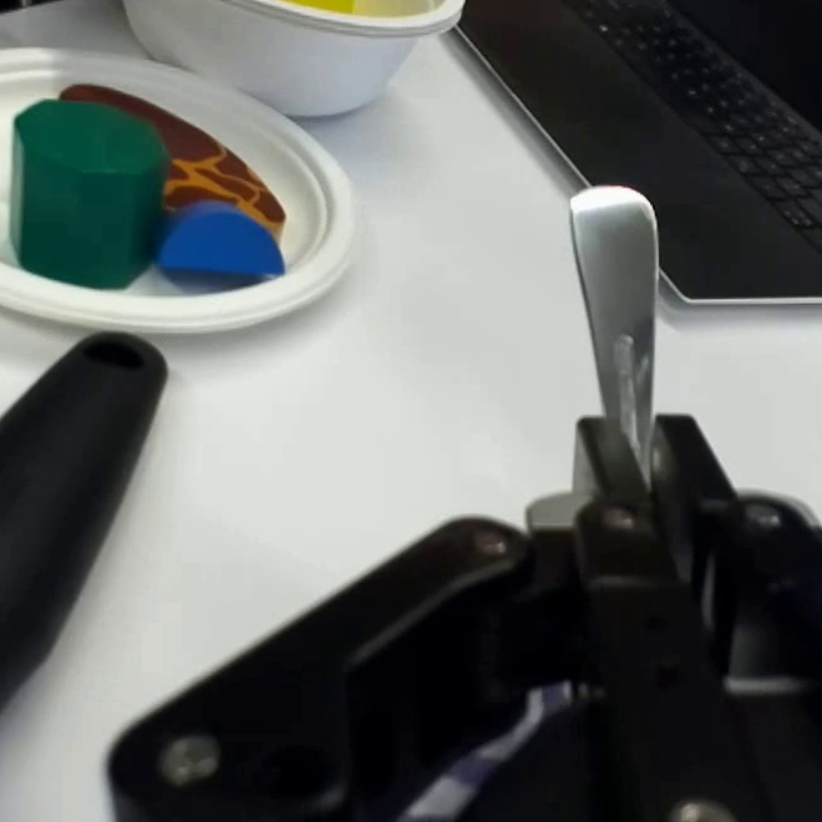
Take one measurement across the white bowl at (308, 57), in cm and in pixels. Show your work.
Physical size ≈ 12.7 cm
Edge pixels: (128, 20), (457, 20)
Apparent size = 457 - 128 = 329 px
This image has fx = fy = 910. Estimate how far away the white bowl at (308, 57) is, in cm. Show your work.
Depth = focal length × physical size / apparent size = 910 × 12.7 / 329 = 35.1 cm
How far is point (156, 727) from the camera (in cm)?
8.8
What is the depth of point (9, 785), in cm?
16.8
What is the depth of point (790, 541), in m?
0.122
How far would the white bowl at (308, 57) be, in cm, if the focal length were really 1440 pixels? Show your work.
Depth = focal length × physical size / apparent size = 1440 × 12.7 / 329 = 55.6 cm
